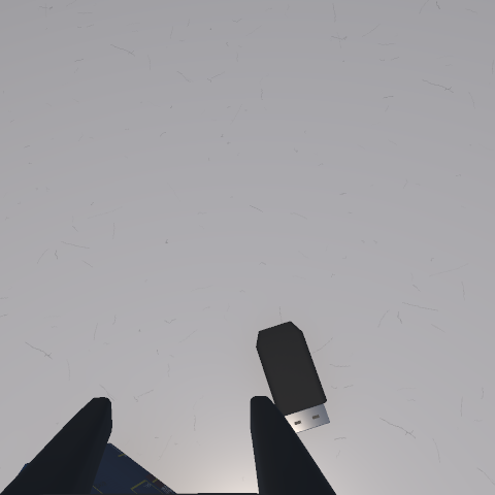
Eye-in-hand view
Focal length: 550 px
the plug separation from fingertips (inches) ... 3.4
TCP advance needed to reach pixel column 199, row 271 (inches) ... 4.2
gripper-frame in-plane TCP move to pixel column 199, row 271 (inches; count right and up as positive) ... [+0.1, +0.7]
